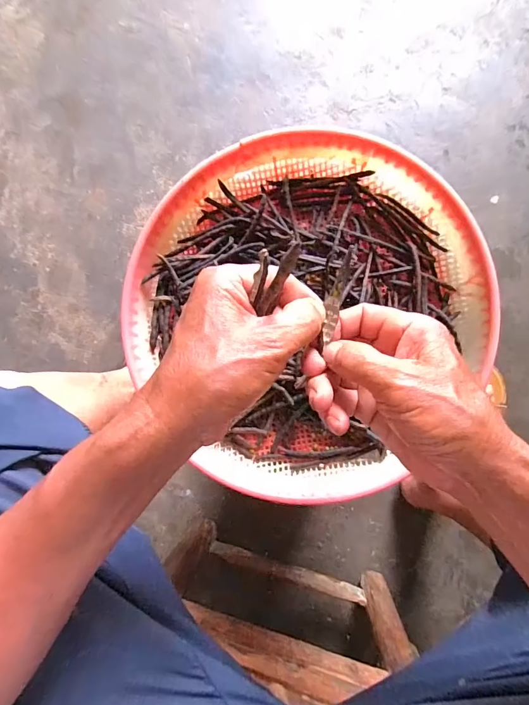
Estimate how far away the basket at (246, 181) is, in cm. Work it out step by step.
Opposite edges: (119, 316), (500, 316)
Actual size ~ 38.0 cm
Apparent size = 500 - 119 = 381 px
Focal length ~ 380 px
Depth = focal length * actual size / apparent size = 380 * 38.0 / 381 = 37.9 cm
